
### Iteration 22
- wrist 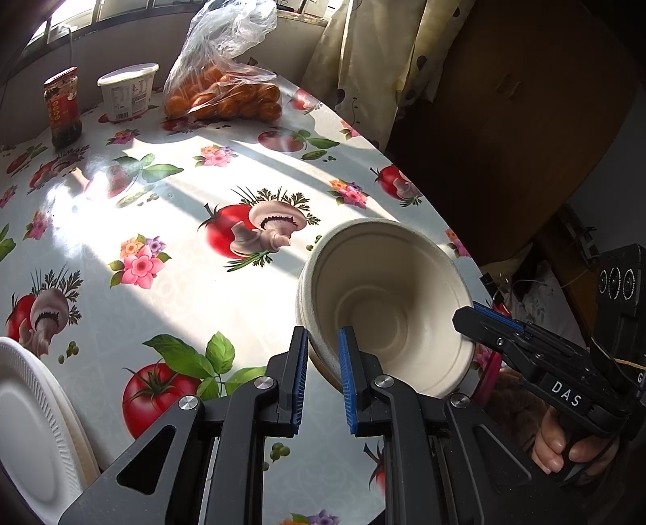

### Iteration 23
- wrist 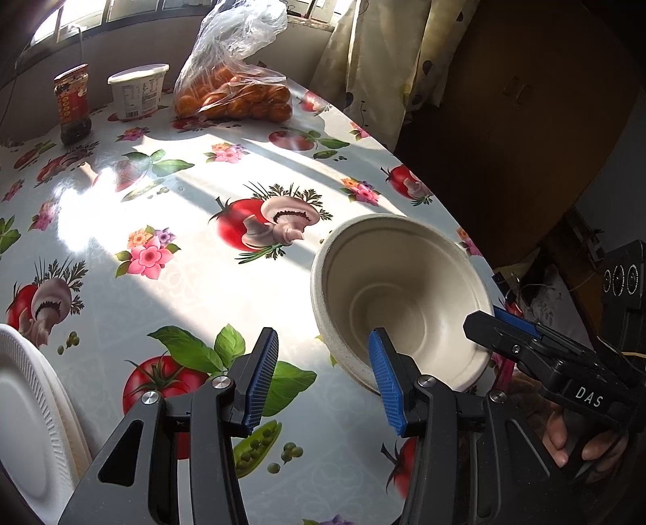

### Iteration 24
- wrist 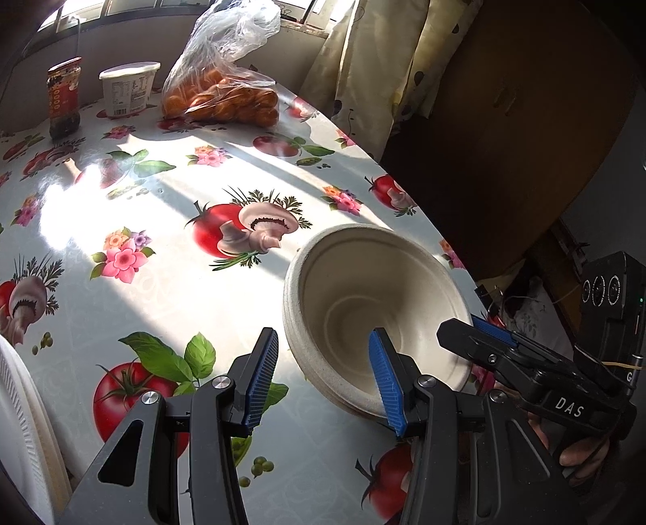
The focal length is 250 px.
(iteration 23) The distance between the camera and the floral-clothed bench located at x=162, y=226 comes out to 0.183 m.
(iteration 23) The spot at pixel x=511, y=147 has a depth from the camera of 0.599 m.
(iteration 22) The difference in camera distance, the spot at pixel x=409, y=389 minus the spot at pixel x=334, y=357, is -0.046 m.
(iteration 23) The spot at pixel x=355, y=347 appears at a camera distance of 0.160 m.
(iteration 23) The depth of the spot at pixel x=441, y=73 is 0.639 m.
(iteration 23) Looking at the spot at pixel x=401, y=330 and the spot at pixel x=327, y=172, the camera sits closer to the spot at pixel x=401, y=330.
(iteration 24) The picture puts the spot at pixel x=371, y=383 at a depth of 0.149 m.
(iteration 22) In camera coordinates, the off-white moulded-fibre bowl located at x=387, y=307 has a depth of 0.190 m.
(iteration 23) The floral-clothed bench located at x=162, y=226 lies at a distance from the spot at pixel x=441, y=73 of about 1.037 m.
